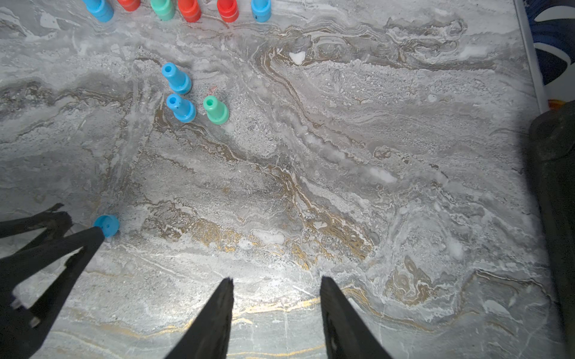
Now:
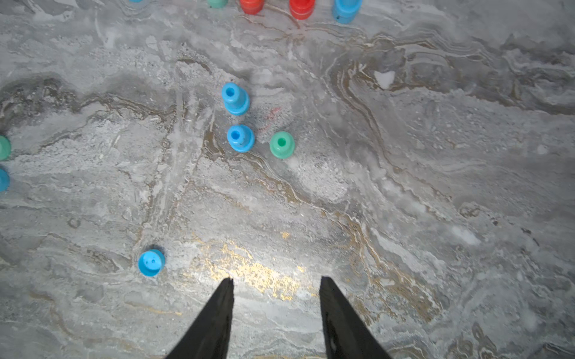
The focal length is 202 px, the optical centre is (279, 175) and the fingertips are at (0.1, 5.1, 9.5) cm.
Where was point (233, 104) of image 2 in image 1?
[173, 79]
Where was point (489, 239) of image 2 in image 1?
[403, 176]
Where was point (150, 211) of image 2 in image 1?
[108, 181]
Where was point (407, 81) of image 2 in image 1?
[316, 57]
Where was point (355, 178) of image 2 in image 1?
[282, 135]
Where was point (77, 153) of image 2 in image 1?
[49, 137]
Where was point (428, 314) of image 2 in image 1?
[361, 252]
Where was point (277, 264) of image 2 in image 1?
[220, 218]
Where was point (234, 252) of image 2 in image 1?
[181, 210]
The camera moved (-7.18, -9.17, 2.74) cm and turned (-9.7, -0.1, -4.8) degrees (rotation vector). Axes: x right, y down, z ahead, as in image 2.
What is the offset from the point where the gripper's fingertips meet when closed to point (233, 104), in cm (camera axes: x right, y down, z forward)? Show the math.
Match in image 1: (173, 79)
Lens distortion: small
With the camera's turn undone = (173, 79) rotated by (9.7, 0.1, 4.8) degrees = (173, 23)
Shift in y = 23 - 104 = -81 px
Pixels from centre = 23 - 175 = -152 px
Depth = (focal length × move down - pixels from centre × move ahead) / shift = (202 × (-9.17) - (-152) × 2.74) / (-81) = (-1852.34 - (-416.48)) / (-81) = -1435.86 / (-81) = 17.7 cm
Right of the camera ≈ -4.0 cm
Down from the camera ≈ -5.8 cm
Offset = (right, down, depth) - fingertips = (-4.0, -5.8, 17.7) - (0.1, 5.1, 9.5) = (-4.1, -10.9, 8.2) cm
Between the fingers? no
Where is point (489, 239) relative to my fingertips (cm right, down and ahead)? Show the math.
Match in image 1: (403, 176)
Lens distortion: small
With the camera's turn undone = (403, 176) rotated by (9.7, 0.1, 4.8) degrees = (406, 152)
Shift in y = 152 - 239 = -87 px
Pixels from centre = 152 - 175 = -23 px
Depth = (focal length × move down - pixels from centre × move ahead) / shift = (202 × (-9.17) - (-23) × 2.74) / (-87) = (-1852.34 - (-63.02)) / (-87) = -1789.32 / (-87) = 20.6 cm
Right of the camera ≈ 21.6 cm
Down from the camera ≈ 6.2 cm
Offset = (right, down, depth) - fingertips = (21.6, 6.2, 20.6) - (0.1, 5.1, 9.5) = (21.5, 1.1, 11.1) cm
Between the fingers? no
